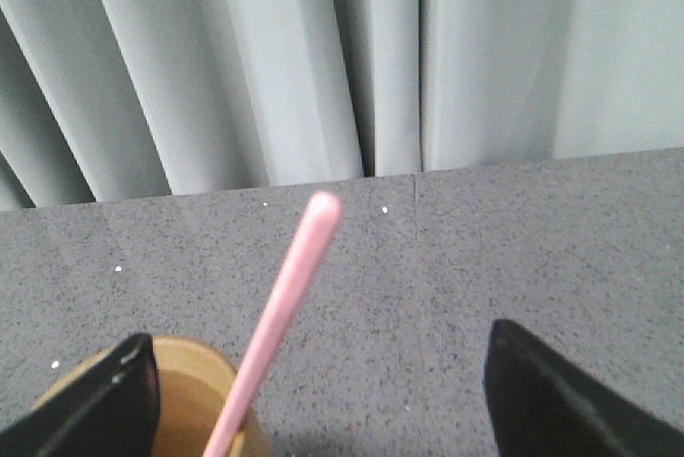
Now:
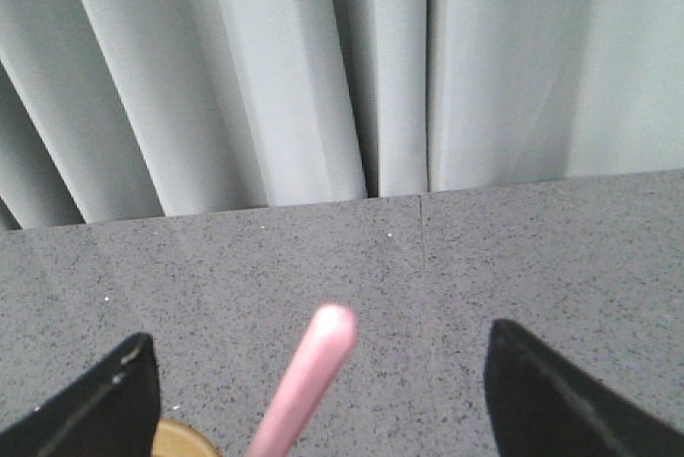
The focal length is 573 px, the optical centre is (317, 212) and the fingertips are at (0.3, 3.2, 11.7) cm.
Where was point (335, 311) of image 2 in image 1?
[326, 196]
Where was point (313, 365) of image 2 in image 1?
[304, 248]
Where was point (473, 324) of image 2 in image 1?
[460, 287]
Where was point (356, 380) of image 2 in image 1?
[351, 337]
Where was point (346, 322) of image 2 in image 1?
[335, 203]
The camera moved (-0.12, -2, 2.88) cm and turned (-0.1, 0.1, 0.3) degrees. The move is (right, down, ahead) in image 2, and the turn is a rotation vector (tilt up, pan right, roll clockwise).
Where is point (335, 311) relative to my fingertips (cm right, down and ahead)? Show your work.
Match in image 1: (326, 196)
Lens distortion: small
With the camera's turn undone = (326, 196) rotated by (0.1, -0.1, -0.3) degrees = (325, 195)
Disparity in y = 195 - 311 = -116 px
Pixels from centre = 195 - 212 = -17 px
Depth = (focal length × move down - pixels from centre × move ahead) / disparity = (573 × (-2) - (-17) × 2.88) / (-116) = (-1146 - (-48.96)) / (-116) = -1097.04 / (-116) = 9.5 cm
Right of the camera = (x - centre x) × depth / focal length = (335 - 317) × 9.5 / 573 = 0.3 cm
Down from the camera = (y - centre y) × depth / focal length = (311 - 212) × 9.5 / 573 = 1.6 cm
Offset = (right, down, depth) - fingertips = (0.3, 1.6, 9.5) - (0.3, 3.2, 11.7) = (0.0, -1.6, -2.2) cm
Between the fingers? no
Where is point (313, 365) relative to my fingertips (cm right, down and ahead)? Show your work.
Match in image 1: (304, 248)
Lens distortion: small
With the camera's turn undone = (304, 248) rotated by (0.1, -0.1, -0.3) degrees = (303, 247)
Disparity in y = 247 - 365 = -118 px
Pixels from centre = 247 - 212 = 35 px
Depth = (focal length × move down - pixels from centre × move ahead) / disparity = (573 × (-2) - 35 × 2.88) / (-118) = (-1146 - 100.8) / (-118) = -1246.8 / (-118) = 10.6 cm
Right of the camera = (x - centre x) × depth / focal length = (313 - 317) × 10.6 / 573 = -0.1 cm
Down from the camera = (y - centre y) × depth / focal length = (365 - 212) × 10.6 / 573 = 2.8 cm
Offset = (right, down, depth) - fingertips = (-0.1, 2.8, 10.6) - (0.3, 3.2, 11.7) = (-0.4, -0.4, -1.1) cm
Between the fingers? yes
